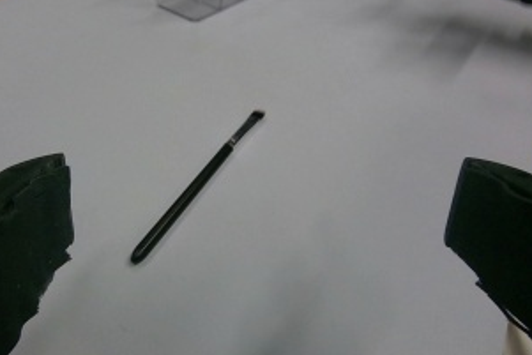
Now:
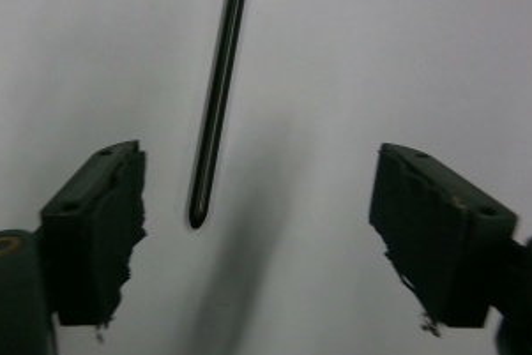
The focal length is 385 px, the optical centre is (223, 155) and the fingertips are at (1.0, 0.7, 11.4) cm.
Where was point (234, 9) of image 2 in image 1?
[218, 157]
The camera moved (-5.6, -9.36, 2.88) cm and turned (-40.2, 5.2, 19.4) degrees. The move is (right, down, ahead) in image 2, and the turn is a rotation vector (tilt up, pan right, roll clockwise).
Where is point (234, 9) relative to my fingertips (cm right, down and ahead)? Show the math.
In image 1: (218, 157)
Lens distortion: small
Corrected for the turn = (218, 157) rotated by (40.2, -5.2, -19.4) degrees = (120, -151)
Parallax in y = -151 − 9 = -160 px
Pixels from centre = -151 − 155 = -306 px
Depth = (focal length × move down − pixels from centre × move ahead) ÷ parallax = (385 × (-9.36) − (-306) × 2.88) ÷ (-160) = (-3603.6 − (-881.28)) ÷ (-160) = -2722.32 ÷ (-160) = 17.0 cm
Right of the camera = (x − centre x) × depth ÷ focal length = (234 − 223) × 17.0 ÷ 385 = 0.5 cm
Down from the camera = (y − centre y) × depth ÷ focal length = (9 − 155) × 17.0 ÷ 385 = -6.4 cm
Offset = (right, down, depth) − fingertips = (0.5, -6.4, 17.0) − (1.0, 0.7, 11.4) = (-0.5, -7.1, 5.6) cm
Between the fingers? no
